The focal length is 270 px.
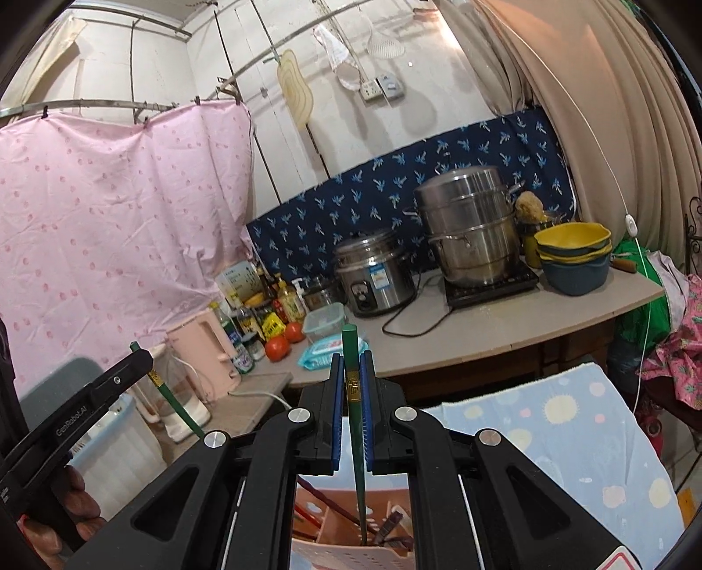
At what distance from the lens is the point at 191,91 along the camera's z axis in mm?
1070

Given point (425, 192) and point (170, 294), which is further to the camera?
point (170, 294)

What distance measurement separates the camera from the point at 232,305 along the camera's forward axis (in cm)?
99.6

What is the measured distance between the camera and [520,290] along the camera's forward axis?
2.171ft

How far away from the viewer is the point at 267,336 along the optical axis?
1.029 metres

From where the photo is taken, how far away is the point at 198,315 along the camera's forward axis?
0.650 m

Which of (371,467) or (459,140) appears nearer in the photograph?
(371,467)

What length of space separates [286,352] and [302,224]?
0.590m

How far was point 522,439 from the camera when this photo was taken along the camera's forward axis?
0.306 meters

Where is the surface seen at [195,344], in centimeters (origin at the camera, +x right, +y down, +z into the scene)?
(-42.8, 13.7, 64.5)

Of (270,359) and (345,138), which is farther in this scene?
(345,138)

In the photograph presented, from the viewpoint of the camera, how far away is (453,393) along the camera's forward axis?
0.683 meters

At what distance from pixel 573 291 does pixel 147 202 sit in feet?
4.523

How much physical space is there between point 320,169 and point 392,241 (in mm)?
559

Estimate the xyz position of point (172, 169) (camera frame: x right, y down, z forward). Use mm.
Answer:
(-749, -518, 857)

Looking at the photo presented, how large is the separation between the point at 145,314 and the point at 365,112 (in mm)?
1178

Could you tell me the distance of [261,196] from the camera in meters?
1.278

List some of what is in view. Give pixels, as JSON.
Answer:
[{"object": "pink curtain", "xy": [110, 228]}]
